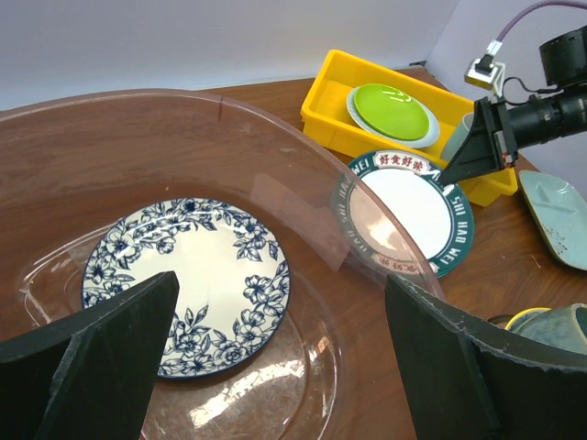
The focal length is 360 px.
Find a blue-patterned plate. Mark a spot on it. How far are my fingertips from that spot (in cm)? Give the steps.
Where the fingertips would meet: pixel (279, 282), depth ≈ 14.8 cm
Blue-patterned plate: pixel (229, 263), depth ≈ 42.4 cm
Ahead = object depth - fingertip depth = 42.4 - 14.8 = 27.6 cm
Right of the fingertips ≈ -7.4 cm
Down from the fingertips ≈ 2.4 cm
Straight-line distance = √(ahead² + right² + down²) = √(27.6² + (-7.4)² + 2.4²) = 28.7 cm
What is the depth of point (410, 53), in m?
0.894
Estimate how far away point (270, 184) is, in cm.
42.0
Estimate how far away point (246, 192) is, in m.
0.448
